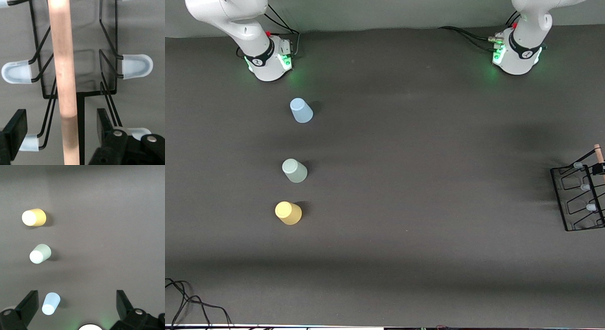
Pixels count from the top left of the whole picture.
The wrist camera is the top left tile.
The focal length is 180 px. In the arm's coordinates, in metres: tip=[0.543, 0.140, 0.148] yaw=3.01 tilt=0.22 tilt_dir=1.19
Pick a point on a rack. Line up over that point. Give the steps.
Rack: pixel (106, 27)
Going straight down, the gripper lands at: (62, 124)
Offset right in the picture ≈ 0.057 m
Offset up in the picture ≈ 0.066 m
Picture right, in the arm's axes = (cos(yaw), sin(yaw)) = (cos(3.01), sin(3.01)) = (-0.991, 0.131)
Picture up, in the arm's axes = (-sin(yaw), cos(yaw)) = (-0.131, -0.991)
Move = offset right × picture right + offset up × picture up = 0.057 × (-0.991, 0.131) + 0.066 × (-0.131, -0.991) = (-0.065, -0.058) m
Goal = tip + move = (0.543, 0.140) + (-0.065, -0.058) = (0.478, 0.082) m
Distance to move = √((-0.065)² + (-0.058)²) = 0.087 m
Already lined up (within 0.02 m)? 0.087 ≥ 0.02, so no
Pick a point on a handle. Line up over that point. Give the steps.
Handle: pixel (64, 60)
Going straight down, the gripper lands at: (62, 124)
Offset right in the picture ≈ 0.007 m
Offset up in the picture ≈ 0.071 m
Picture right, in the arm's axes = (cos(yaw), sin(yaw)) = (cos(3.01), sin(3.01)) = (-0.991, 0.131)
Picture up, in the arm's axes = (-sin(yaw), cos(yaw)) = (-0.131, -0.991)
Move = offset right × picture right + offset up × picture up = 0.007 × (-0.991, 0.131) + 0.071 × (-0.131, -0.991) = (-0.016, -0.069) m
Goal = tip + move = (0.543, 0.140) + (-0.016, -0.069) = (0.527, 0.071) m
Distance to move = √((-0.016)² + (-0.069)²) = 0.071 m
Already lined up (within 0.02 m)? 0.071 ≥ 0.02, so no
